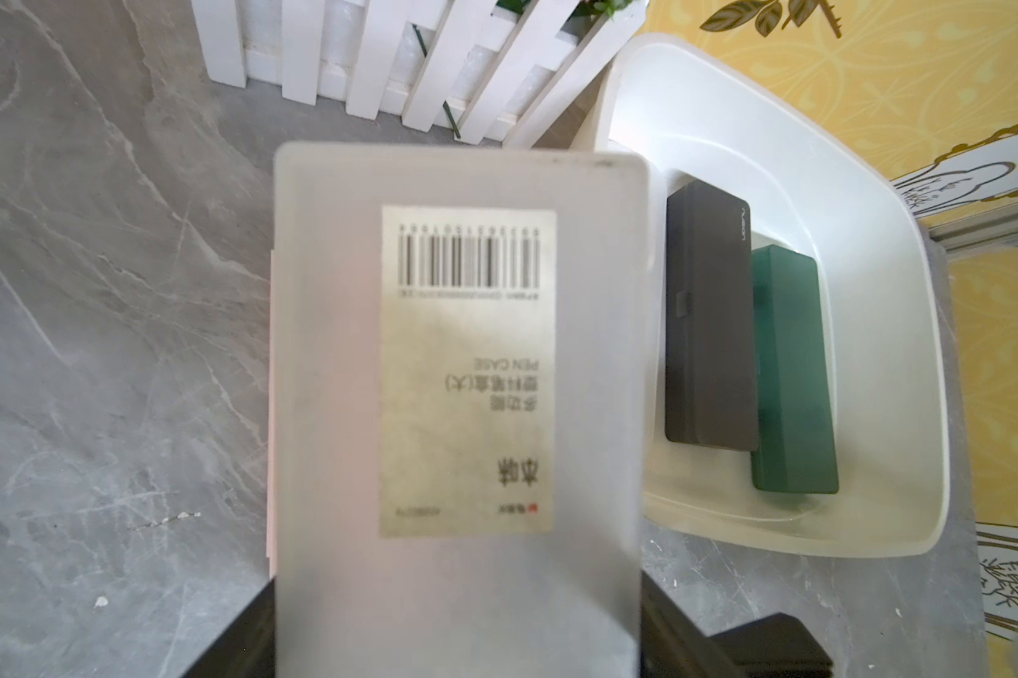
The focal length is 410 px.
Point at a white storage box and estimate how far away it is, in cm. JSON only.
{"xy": [682, 111], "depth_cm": 29.7}
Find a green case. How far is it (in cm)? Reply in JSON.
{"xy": [792, 461], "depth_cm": 32.4}
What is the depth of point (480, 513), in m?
0.07
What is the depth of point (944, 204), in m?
0.55
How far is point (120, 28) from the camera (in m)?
0.21
